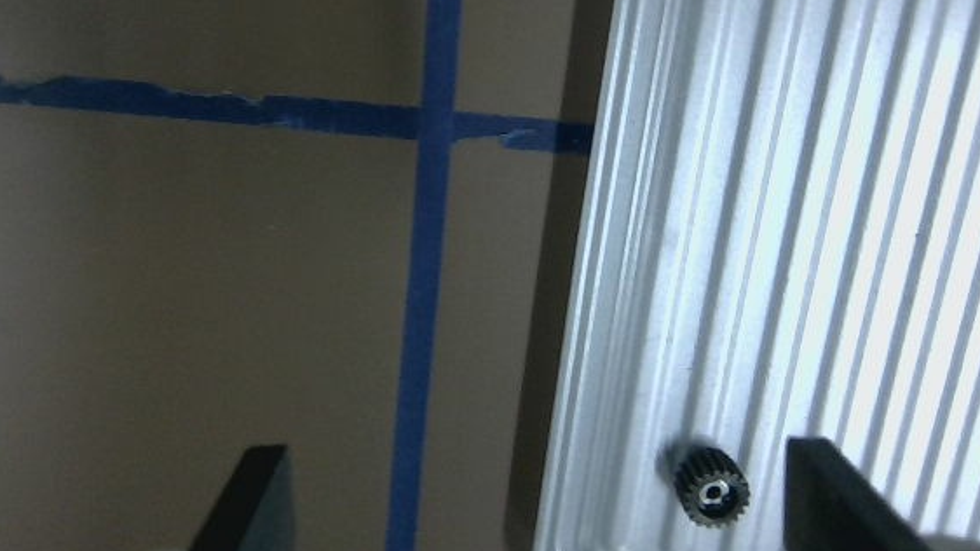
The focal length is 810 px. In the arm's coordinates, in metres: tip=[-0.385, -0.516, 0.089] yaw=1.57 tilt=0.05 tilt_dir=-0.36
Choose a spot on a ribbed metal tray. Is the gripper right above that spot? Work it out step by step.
Ribbed metal tray: at (816, 187)
Spot straight below the gripper: (516, 303)
Offset right in the image ≈ 0.091 m
Offset up in the image ≈ 0.035 m
Image right, in the arm's axes = (cos(yaw), sin(yaw)) = (cos(1.57), sin(1.57)) = (0.001, 1.000)
Image up, in the arm's axes = (-sin(yaw), cos(yaw)) = (-1.000, 0.001)
Move = offset right · image right + offset up · image up = 0.091 · (0.001, 1.000) + 0.035 · (-1.000, 0.001) = (-0.035, 0.091) m
Goal = tip + move = (-0.385, -0.516) + (-0.035, 0.091) = (-0.420, -0.425) m
Distance to move = √((-0.035)² + 0.091²) = 0.097 m
Lined up (within 0.02 m)? 0.097 ≥ 0.02, so no
